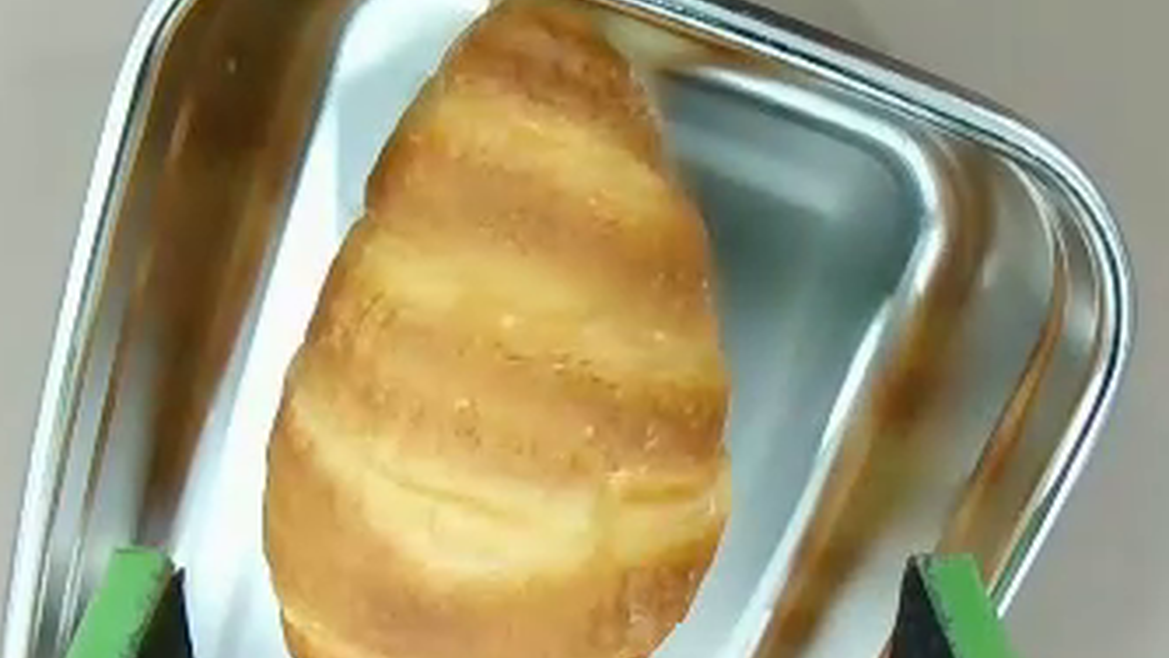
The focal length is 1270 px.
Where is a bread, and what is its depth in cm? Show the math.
Position in the image: (498, 446)
Edge pixels: (300, 356), (722, 525)
Size in pixels = √((722 − 300)² + (525 − 356)²) = 455 px
True size ≈ 6.4 cm
Depth = focal length × true size ÷ size in pixels = 1270 × 6.4 ÷ 455 = 17.9 cm
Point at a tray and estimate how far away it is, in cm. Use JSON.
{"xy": [925, 295], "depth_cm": 19.5}
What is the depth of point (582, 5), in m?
0.180
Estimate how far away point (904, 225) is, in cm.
19.4
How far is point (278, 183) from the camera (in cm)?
19.5
